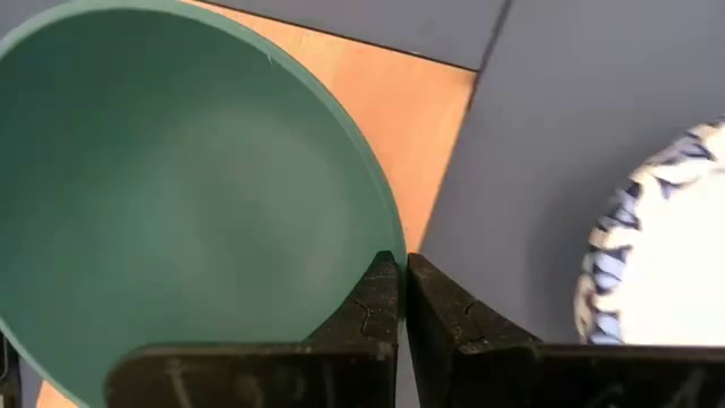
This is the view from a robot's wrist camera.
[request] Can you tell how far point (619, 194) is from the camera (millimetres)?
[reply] approx. 177 millimetres
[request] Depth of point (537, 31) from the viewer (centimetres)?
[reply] approx. 23.6 centimetres
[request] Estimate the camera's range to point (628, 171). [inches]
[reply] approx. 8.8 inches
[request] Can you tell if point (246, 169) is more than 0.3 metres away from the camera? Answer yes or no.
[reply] no
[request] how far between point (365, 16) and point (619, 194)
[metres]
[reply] approx. 0.195 metres
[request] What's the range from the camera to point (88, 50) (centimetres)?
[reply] approx. 10.6 centimetres
